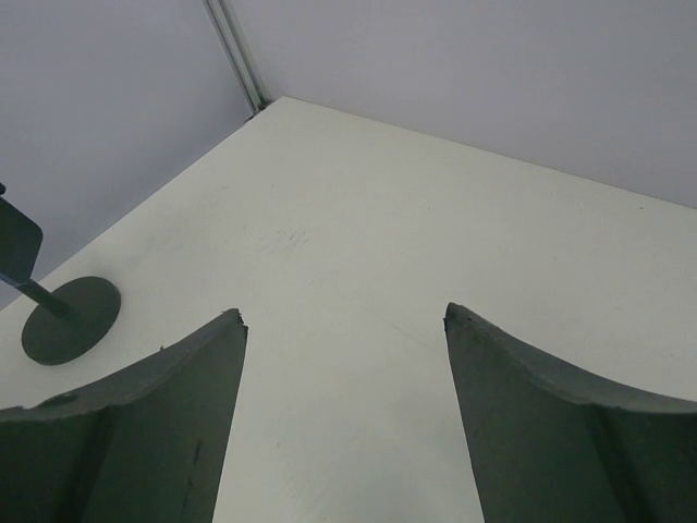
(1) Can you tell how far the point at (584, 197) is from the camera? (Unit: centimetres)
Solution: 43.0
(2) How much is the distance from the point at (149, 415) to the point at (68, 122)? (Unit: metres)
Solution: 0.644
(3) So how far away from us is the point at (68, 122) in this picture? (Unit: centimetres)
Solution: 57.3
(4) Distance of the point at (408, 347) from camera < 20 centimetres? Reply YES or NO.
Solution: NO.
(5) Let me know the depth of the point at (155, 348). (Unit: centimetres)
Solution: 43.4
